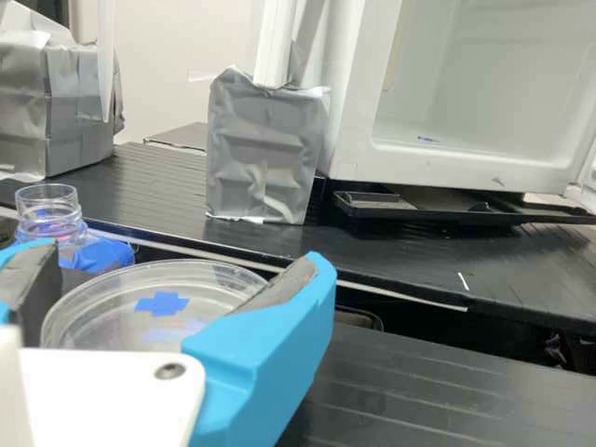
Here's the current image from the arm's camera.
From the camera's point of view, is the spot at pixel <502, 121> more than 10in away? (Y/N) Y
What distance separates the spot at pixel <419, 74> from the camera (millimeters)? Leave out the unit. 640
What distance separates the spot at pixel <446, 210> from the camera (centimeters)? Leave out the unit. 37.6
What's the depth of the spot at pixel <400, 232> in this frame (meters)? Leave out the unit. 0.381
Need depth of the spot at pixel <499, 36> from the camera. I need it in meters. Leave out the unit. 0.551
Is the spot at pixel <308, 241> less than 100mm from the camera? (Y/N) N
